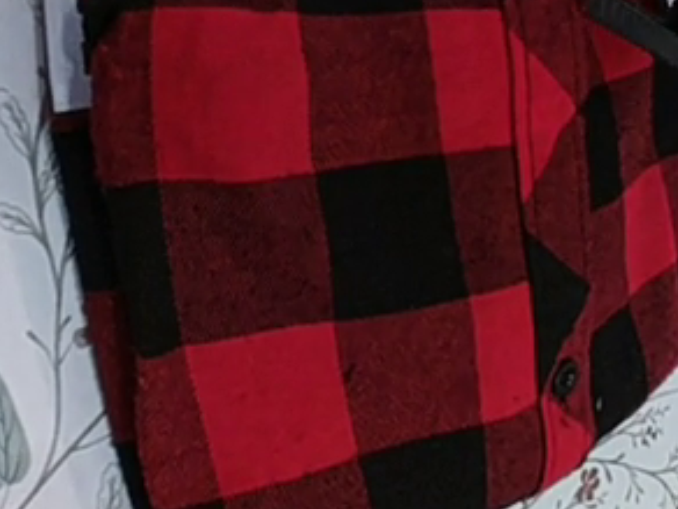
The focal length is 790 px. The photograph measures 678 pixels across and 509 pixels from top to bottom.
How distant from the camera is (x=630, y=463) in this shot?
323 mm

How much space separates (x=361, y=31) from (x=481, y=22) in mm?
36

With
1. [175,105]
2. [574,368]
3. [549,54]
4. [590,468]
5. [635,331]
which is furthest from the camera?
[590,468]

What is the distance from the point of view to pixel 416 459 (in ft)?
0.706

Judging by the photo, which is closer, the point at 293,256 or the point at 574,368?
the point at 293,256

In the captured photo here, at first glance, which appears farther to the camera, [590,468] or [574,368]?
[590,468]

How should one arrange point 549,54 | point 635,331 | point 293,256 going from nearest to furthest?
point 293,256
point 549,54
point 635,331

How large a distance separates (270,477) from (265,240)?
6.0 centimetres

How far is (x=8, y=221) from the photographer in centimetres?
17.9

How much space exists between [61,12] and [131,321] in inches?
2.86

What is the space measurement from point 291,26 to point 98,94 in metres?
0.047

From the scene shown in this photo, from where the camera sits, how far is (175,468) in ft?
0.603

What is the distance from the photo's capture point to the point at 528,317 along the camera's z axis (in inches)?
8.71

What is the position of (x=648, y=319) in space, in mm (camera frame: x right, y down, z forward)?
(118, 27, 288)

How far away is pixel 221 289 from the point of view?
0.601 feet

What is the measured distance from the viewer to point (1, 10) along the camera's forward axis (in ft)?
0.574

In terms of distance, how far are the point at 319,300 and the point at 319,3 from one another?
0.236ft

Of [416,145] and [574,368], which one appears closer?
[416,145]

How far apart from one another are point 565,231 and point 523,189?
22mm

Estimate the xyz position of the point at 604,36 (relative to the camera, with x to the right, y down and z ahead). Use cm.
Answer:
(9.3, -7.7, 25.9)

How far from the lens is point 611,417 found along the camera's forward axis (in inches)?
10.81

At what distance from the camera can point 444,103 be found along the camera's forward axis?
203 millimetres

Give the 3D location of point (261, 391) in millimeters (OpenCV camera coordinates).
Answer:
(-19, 33, 192)
